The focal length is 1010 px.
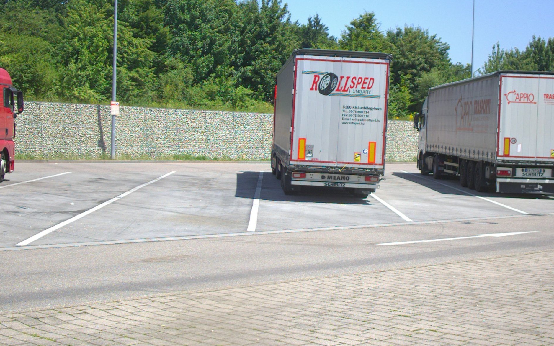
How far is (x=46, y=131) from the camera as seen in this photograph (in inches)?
1806

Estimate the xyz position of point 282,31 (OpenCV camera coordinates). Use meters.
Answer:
(0.36, -8.50, 61.14)

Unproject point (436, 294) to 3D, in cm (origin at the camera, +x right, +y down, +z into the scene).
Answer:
(156, 118, 990)

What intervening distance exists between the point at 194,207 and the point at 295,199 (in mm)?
4545

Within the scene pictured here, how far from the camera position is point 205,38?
56.8m

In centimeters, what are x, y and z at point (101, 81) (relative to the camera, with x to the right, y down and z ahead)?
(-899, -463, 5161)

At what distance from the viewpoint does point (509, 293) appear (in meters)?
10.2

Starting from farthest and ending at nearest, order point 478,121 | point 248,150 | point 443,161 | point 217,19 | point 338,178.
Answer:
1. point 217,19
2. point 248,150
3. point 443,161
4. point 478,121
5. point 338,178

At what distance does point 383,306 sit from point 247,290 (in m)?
1.39

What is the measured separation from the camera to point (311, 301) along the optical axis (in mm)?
9255

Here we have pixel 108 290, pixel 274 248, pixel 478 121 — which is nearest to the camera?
pixel 108 290

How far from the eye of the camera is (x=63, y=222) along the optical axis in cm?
1908

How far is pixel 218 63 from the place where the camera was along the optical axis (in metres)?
57.0

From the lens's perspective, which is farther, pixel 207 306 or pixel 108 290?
pixel 108 290

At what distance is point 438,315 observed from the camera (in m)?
8.87

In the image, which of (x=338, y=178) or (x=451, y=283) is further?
(x=338, y=178)

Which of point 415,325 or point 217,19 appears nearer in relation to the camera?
point 415,325

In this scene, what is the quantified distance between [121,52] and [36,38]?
480 cm

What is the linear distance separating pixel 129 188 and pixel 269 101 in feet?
97.5

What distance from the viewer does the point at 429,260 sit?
45.8ft

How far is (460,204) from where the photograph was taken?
28195 mm

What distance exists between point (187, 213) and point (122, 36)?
30945 mm

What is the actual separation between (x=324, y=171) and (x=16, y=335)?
2095 cm
